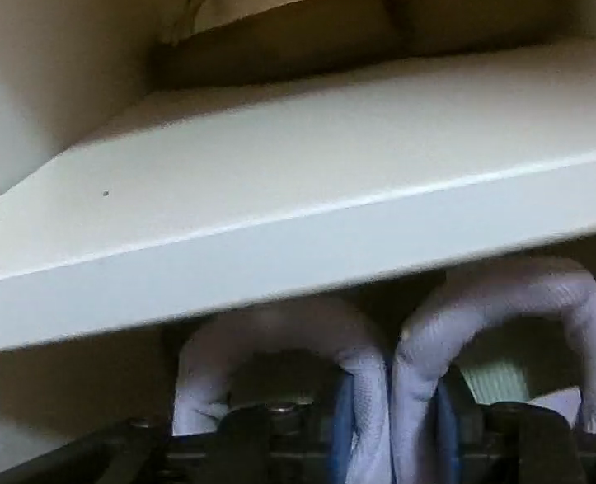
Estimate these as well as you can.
Quick one: the surface at 278,466 or the surface at 373,424, which is farther out from the camera? The surface at 373,424.
what depth is the surface at 455,413 at
Measure in mm. Approx. 102 millimetres.
Can you tell how far the surface at 425,401 is from the camera (mm)? Approx. 119 millimetres.
I'd like to know the distance between the surface at 91,447 and the surface at 373,424. Measure in mm. Approx. 58 millimetres.
Determine whether the surface at 373,470 or the surface at 91,447 is closer to the camera. The surface at 91,447.
Along the viewing direction, how far away is the surface at 307,438 (mm)? Approx. 97 millimetres.
